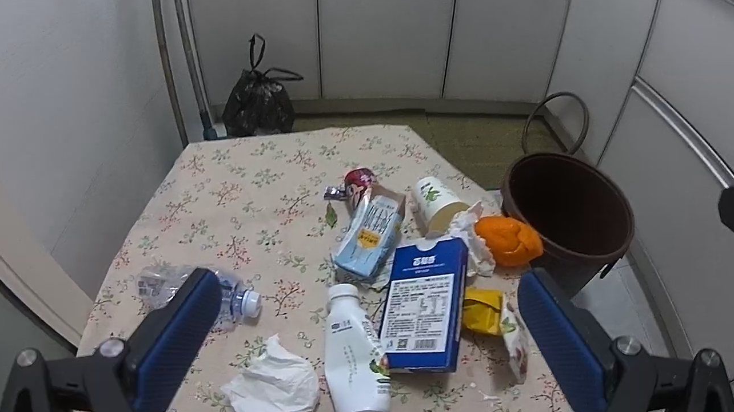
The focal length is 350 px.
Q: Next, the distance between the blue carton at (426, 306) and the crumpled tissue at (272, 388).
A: 18.6 cm.
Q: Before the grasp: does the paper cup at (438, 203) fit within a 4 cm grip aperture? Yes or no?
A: No.
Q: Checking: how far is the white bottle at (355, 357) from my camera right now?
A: 33.0 cm.
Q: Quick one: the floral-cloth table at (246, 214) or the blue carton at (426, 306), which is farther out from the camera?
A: The floral-cloth table.
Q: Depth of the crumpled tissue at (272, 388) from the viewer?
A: 29.2 cm.
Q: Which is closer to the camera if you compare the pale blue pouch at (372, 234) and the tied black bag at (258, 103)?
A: The pale blue pouch.
